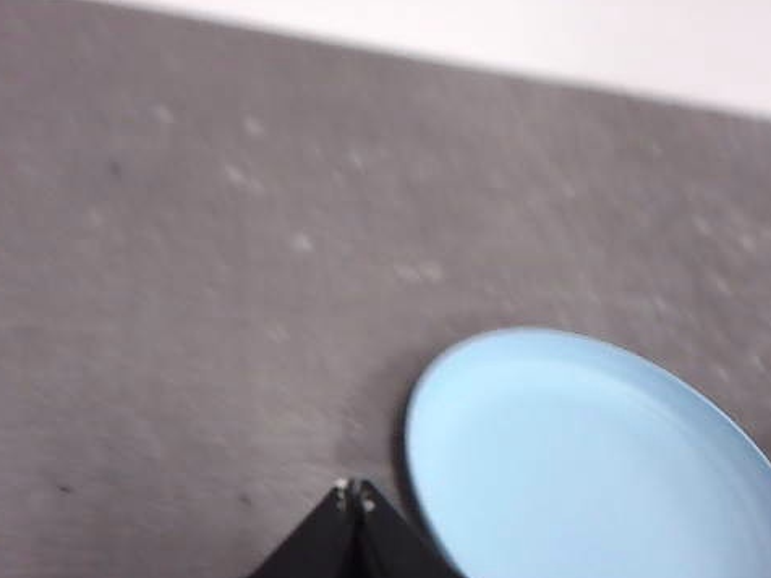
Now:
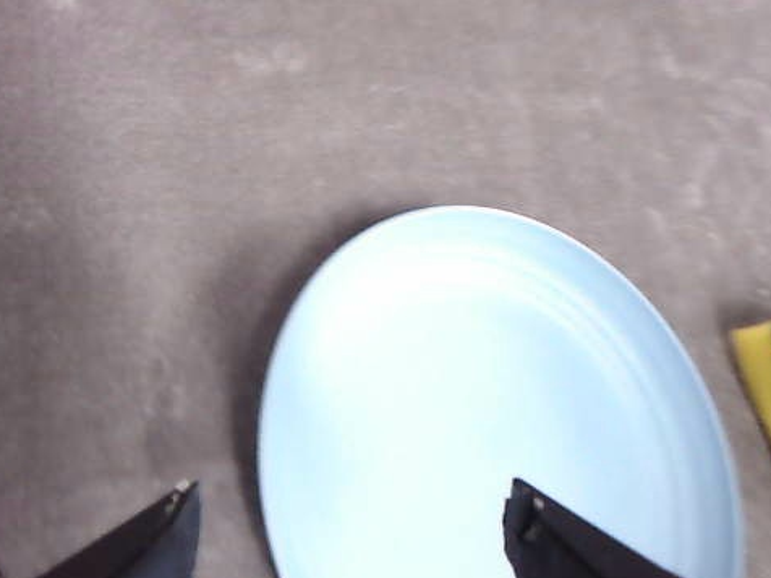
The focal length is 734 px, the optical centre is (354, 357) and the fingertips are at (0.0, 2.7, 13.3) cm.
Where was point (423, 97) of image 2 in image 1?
[523, 294]
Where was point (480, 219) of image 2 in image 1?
[555, 340]
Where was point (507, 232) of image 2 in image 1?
[574, 349]
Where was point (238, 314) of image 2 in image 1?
[396, 390]
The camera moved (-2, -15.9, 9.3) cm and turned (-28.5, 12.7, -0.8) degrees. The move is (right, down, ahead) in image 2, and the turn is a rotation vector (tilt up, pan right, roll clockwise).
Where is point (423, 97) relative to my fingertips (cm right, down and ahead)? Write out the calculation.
In image 1: (523, 294)
Lens distortion: small
Corrected for the turn = (523, 294) rotated by (28.5, -12.7, 0.8) degrees = (374, -118)
Disparity in y = -118 − 97 = -215 px
Pixels from centre = -118 − 357 = -475 px
Depth = (focal length × move down − pixels from centre × move ahead) ÷ disparity = (734 × (-15.9) − (-475) × 9.3) ÷ (-215) = (-11670.6 − (-4417.5)) ÷ (-215) = -7253.1 ÷ (-215) = 33.7 cm
Right of the camera = (x − centre x) × depth ÷ focal length = (423 − 354) × 33.7 ÷ 734 = 3.2 cm
Down from the camera = (y − centre y) × depth ÷ focal length = (97 − 357) × 33.7 ÷ 734 = -11.9 cm
Offset = (right, down, depth) − fingertips = (3.2, -11.9, 33.7) − (0.0, 2.7, 13.3) = (3.2, -14.6, 20.4) cm
Between the fingers? no
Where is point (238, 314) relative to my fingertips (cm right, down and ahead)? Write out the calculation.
In image 1: (396, 390)
Lens distortion: small
Corrected for the turn = (396, 390) rotated by (28.5, -12.7, 0.8) degrees = (226, -4)
Disparity in y = -4 − 314 = -318 px
Pixels from centre = -4 − 357 = -361 px
Depth = (focal length × move down − pixels from centre × move ahead) ÷ disparity = (734 × (-15.9) − (-361) × 9.3) ÷ (-318) = (-11670.6 − (-3357.3)) ÷ (-318) = -8313.3 ÷ (-318) = 26.1 cm
Right of the camera = (x − centre x) × depth ÷ focal length = (238 − 354) × 26.1 ÷ 734 = -4.1 cm
Down from the camera = (y − centre y) × depth ÷ focal length = (314 − 357) × 26.1 ÷ 734 = -1.5 cm
Offset = (right, down, depth) − fingertips = (-4.1, -1.5, 26.1) − (0.0, 2.7, 13.3) = (-4.1, -4.2, 12.8) cm
Between the fingers? no
